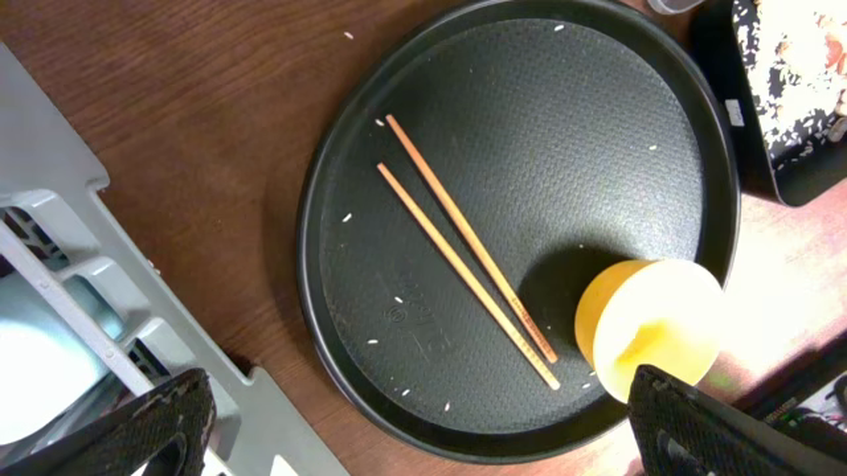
how far forward must the claw go to be level with the yellow bowl at (651, 315)
Tell me briefly.
About 238 mm, forward only.
In this picture, the yellow bowl at (651, 315) is left of the gripper or right? Tell me briefly.
My answer: right.
